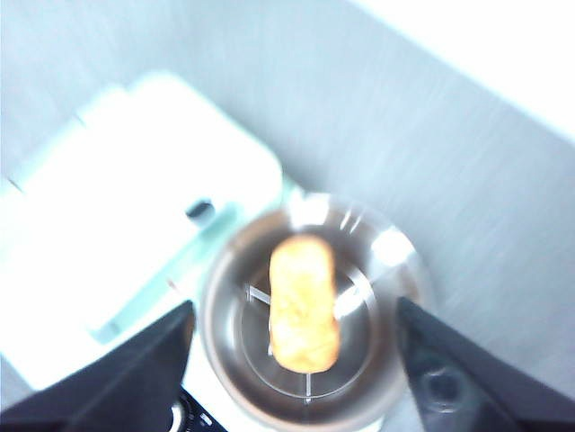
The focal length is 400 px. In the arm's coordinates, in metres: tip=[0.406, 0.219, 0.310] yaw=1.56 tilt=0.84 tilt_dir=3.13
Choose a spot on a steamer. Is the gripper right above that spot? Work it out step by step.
Steamer: at (310, 310)
Where the gripper would land: (291, 371)
Error right in the picture ≈ 0.012 m
Error up in the picture ≈ 0.036 m
Picture right, in the arm's axes = (cos(yaw), sin(yaw)) = (cos(1.56), sin(1.56)) = (0.011, 1.000)
Picture up, in the arm's axes = (-sin(yaw), cos(yaw)) = (-1.000, 0.011)
Move = error right * picture right + error up * picture up = 0.012 * (0.011, 1.000) + 0.036 * (-1.000, 0.011) = (-0.036, 0.012) m
Target = tip + move = (0.406, 0.219) + (-0.036, 0.012) = (0.370, 0.231) m
Length of the move = sqrt((-0.036)^2 + 0.012^2) = 0.038 m
Lined up (within 0.02 m)? 0.038 >= 0.02, so no
